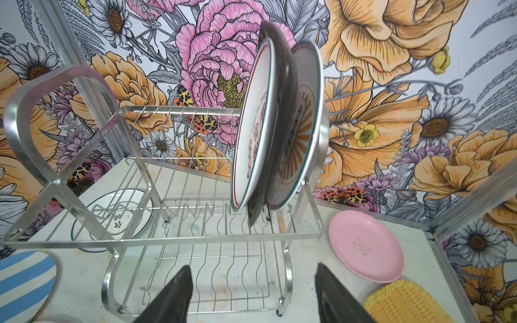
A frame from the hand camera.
What left-right shift would put the TCP in line with the dark plate at pixel column 282, row 112 in cm? -> right: 2.7 cm
Please tell me the depth of the dark plate at pixel column 282, row 112 as seen from the camera. Measure in cm. -> approximately 15.5 cm
From the end effector's own viewpoint, up or down to point at the dark plate at pixel column 282, row 112? -> up
